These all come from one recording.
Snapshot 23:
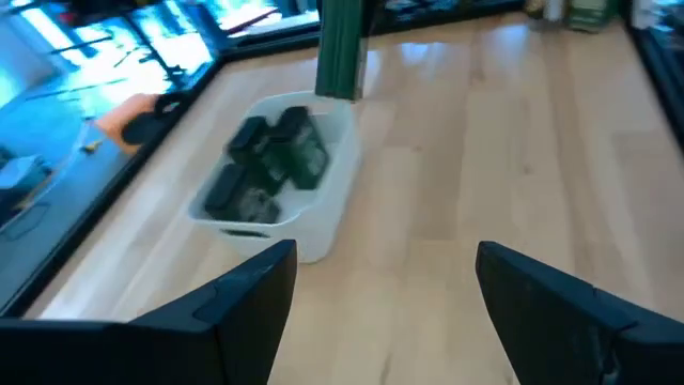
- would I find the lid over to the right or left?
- left
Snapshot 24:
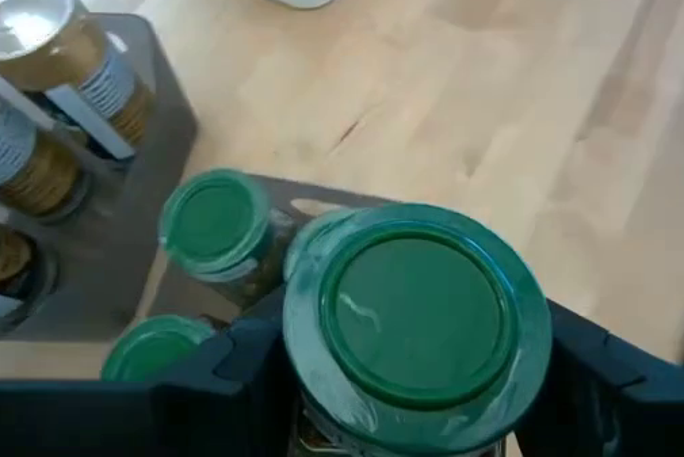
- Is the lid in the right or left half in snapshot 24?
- left
